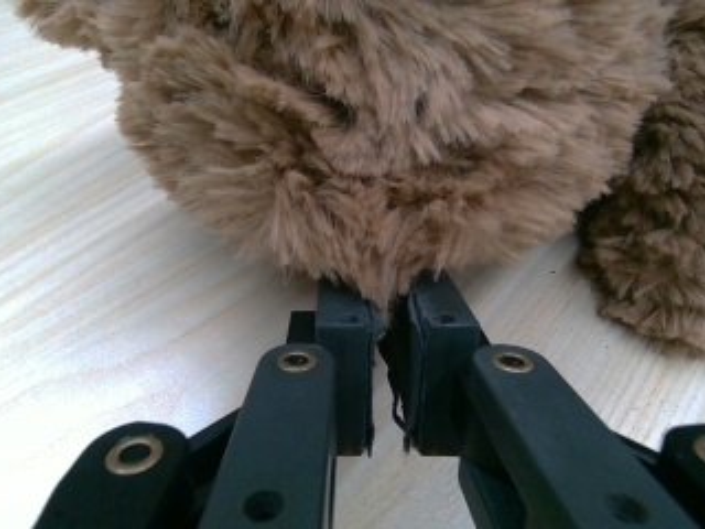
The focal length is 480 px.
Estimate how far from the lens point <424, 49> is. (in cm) Approx. 7.5 cm.
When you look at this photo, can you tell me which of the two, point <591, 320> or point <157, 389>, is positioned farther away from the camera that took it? Point <591, 320>.
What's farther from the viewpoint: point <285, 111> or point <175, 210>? Point <175, 210>.
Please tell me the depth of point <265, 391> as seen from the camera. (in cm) Approx. 6.6 cm.
